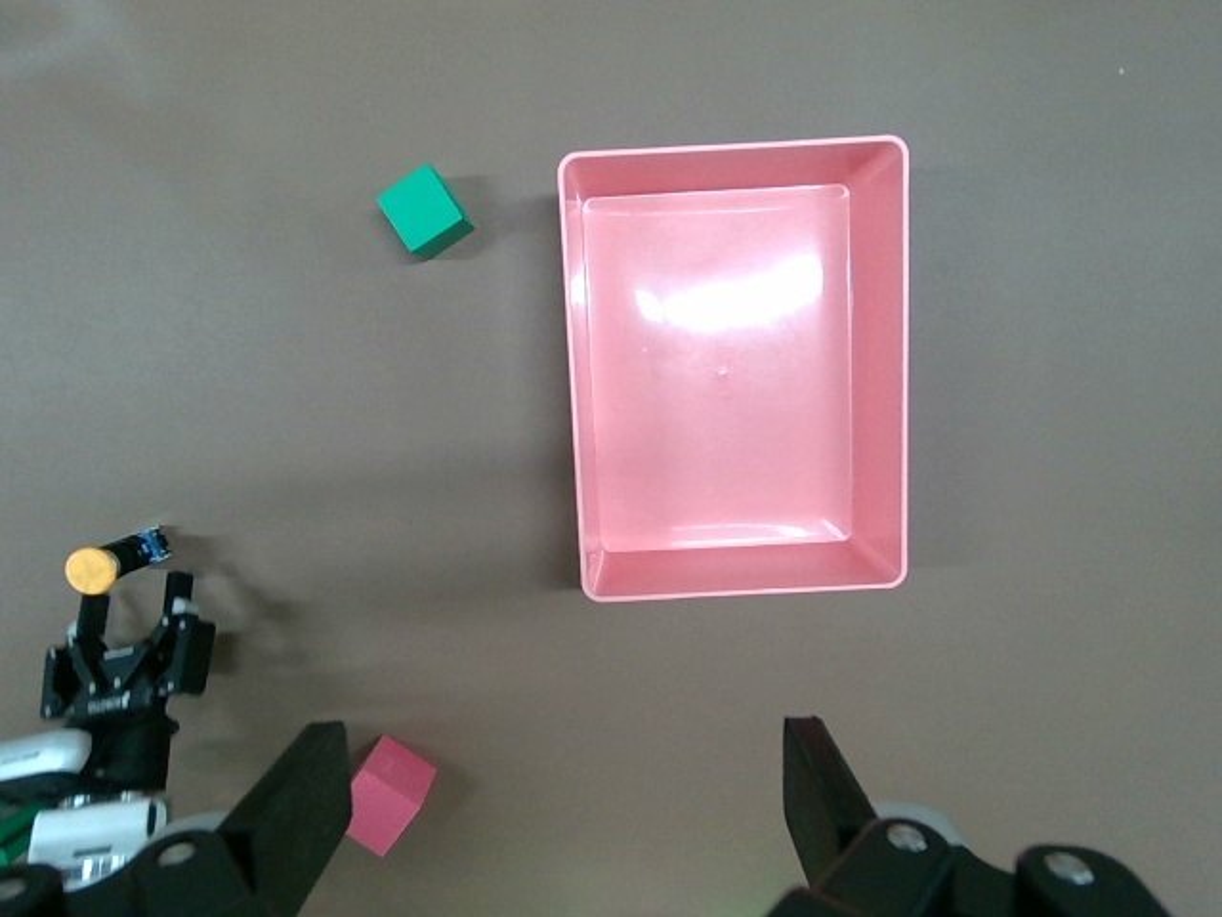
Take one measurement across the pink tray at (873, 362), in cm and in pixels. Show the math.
Actual size ~ 32.8 cm
Edge pixels: (731, 146), (754, 595)
Apparent size = sqrt((754 - 731)**2 + (595 - 146)**2) = 450 px
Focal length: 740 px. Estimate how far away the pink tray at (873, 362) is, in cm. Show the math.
Depth = focal length * actual size / apparent size = 740 * 32.8 / 450 = 53.9 cm
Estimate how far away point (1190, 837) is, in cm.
67.7
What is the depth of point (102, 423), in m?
0.633
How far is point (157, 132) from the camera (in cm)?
59.6
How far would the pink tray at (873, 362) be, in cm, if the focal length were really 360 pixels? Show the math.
Depth = focal length * actual size / apparent size = 360 * 32.8 / 450 = 26.2 cm
